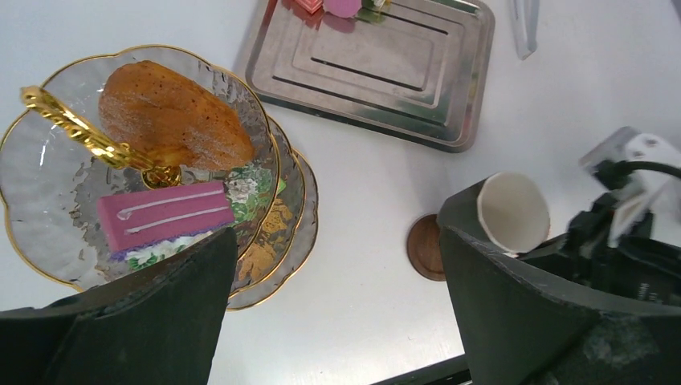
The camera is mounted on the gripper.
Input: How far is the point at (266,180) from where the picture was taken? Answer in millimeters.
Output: 228 mm
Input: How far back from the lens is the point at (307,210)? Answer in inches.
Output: 17.7 in
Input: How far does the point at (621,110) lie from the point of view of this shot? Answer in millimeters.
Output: 542 mm
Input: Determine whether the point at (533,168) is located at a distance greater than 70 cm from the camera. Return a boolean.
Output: false
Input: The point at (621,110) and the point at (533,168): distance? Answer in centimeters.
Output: 19.0 cm
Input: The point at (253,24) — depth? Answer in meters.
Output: 0.497 m
